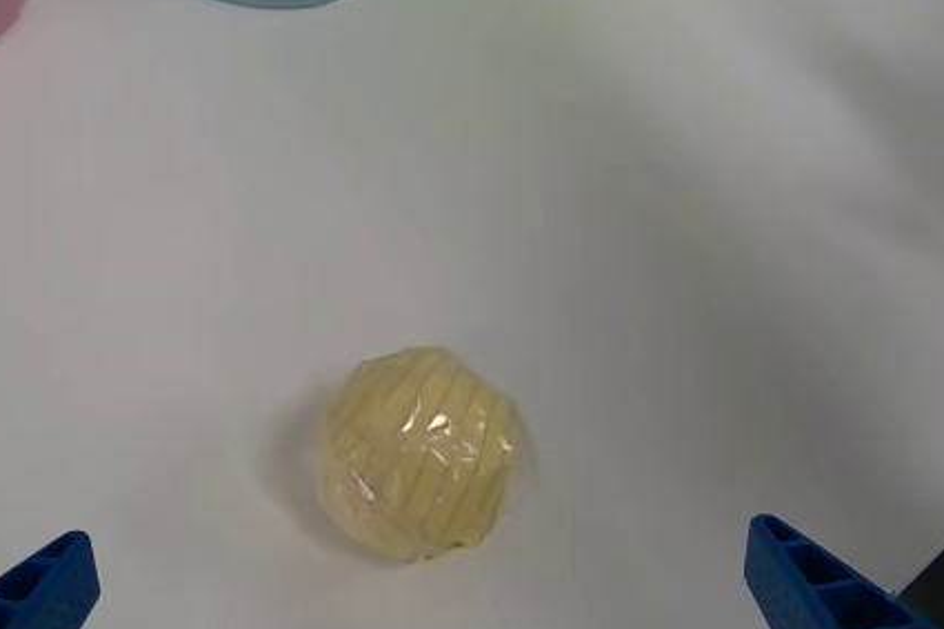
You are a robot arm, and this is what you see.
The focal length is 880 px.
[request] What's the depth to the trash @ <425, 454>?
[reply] about 266 millimeters
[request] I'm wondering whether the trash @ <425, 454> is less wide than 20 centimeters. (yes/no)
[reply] yes
